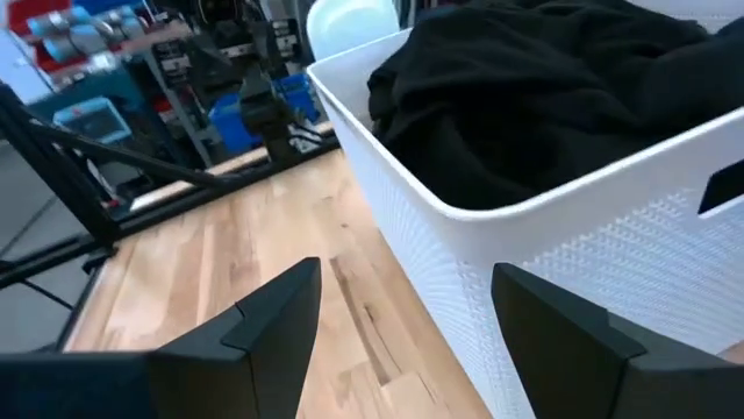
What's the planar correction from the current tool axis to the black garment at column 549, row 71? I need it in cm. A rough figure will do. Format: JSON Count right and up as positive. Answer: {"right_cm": 9, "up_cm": 6}
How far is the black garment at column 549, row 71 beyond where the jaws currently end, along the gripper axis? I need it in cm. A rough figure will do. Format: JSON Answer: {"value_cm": 13}
